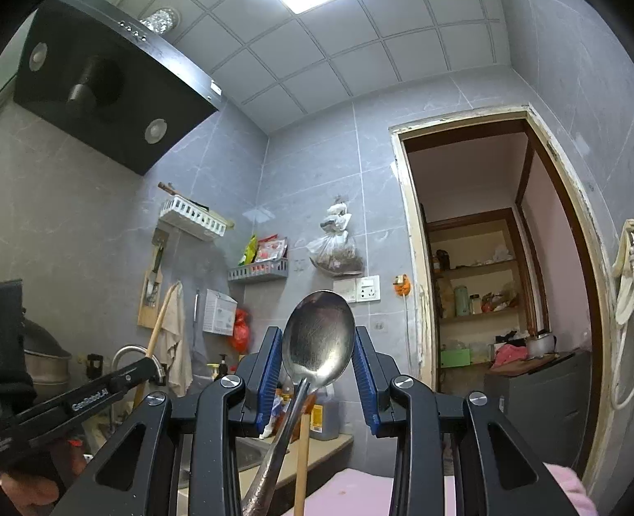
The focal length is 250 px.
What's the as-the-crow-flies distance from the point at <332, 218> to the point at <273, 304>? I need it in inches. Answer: 16.8
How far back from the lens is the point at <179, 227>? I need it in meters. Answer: 0.848
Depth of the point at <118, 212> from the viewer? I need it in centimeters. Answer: 64.5
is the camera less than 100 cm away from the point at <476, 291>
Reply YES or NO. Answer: NO.
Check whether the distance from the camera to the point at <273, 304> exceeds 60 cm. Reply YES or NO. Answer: YES.
